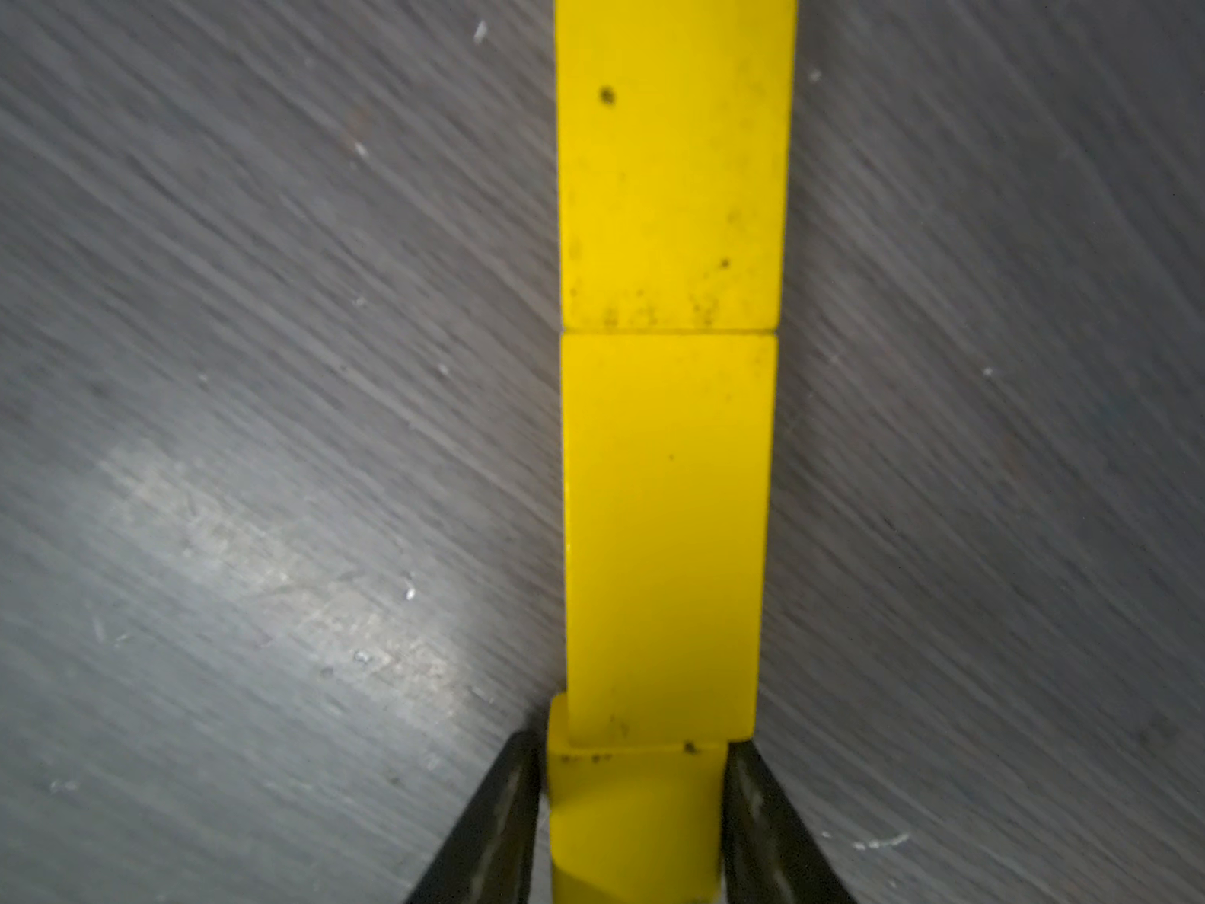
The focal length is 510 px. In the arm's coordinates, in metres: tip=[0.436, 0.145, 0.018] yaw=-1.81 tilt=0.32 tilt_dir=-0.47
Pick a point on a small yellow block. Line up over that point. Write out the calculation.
Small yellow block: pixel (632, 829)
Spot straight below the gripper: (645, 752)
Gap right in the image ≈ -0.002 m
Gap up in the image ≈ -0.003 m
Image right, in the arm's axes = (cos(yaw), sin(yaw)) = (cos(-1.81), sin(-1.81)) = (-0.237, -0.972)
Image up, in the arm's axes = (-sin(yaw), cos(yaw)) = (0.972, -0.237)
Move = gap right × image right + gap up × image up = -0.002 × (-0.237, -0.972) + (-0.003) × (0.972, -0.237) = (-0.002, 0.003) m
Goal = tip + move = (0.436, 0.145) + (-0.002, 0.003) = (0.434, 0.148) m
Distance to move = √((-0.002)² + 0.003²) = 0.004 m
Lined up to begin with (within 0.02 m)? 0.004 < 0.02, so yes
